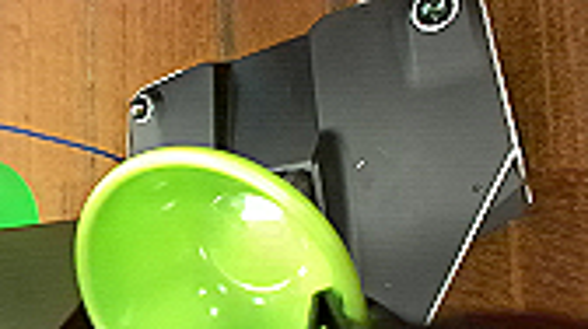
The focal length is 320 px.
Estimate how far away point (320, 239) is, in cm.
11.7
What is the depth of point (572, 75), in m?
0.558
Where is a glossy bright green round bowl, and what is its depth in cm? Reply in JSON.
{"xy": [211, 250], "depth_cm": 15.6}
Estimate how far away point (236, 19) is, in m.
0.875
